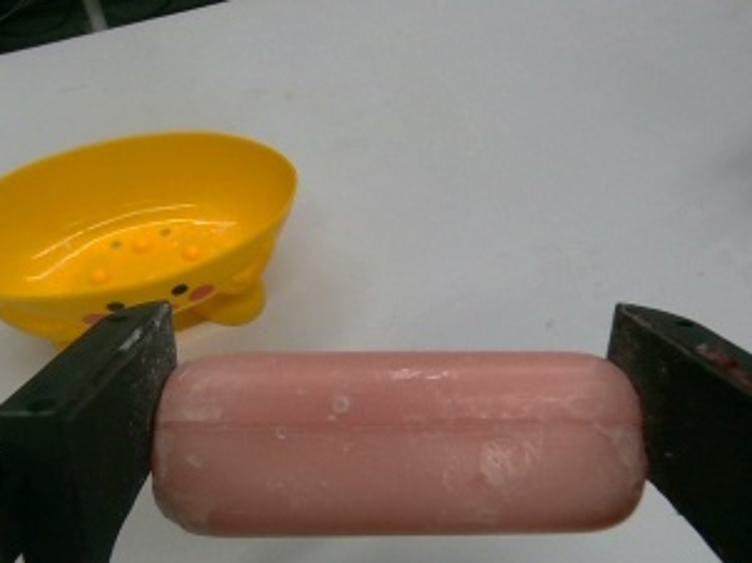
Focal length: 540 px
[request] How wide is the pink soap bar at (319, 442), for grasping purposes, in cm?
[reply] The span of the pink soap bar at (319, 442) from edge to edge is 2.6 centimeters.
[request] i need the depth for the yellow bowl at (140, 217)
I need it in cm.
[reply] The yellow bowl at (140, 217) sits 22.6 centimeters from the camera.
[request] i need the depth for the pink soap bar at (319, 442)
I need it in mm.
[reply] From the lens, the pink soap bar at (319, 442) is about 77 millimeters away.
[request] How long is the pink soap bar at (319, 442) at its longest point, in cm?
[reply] The longest side of the pink soap bar at (319, 442) is approximately 7.2 centimeters.
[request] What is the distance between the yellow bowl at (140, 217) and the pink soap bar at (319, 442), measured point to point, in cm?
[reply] The pink soap bar at (319, 442) lies at a distance from the yellow bowl at (140, 217) of about 17.7 centimeters.
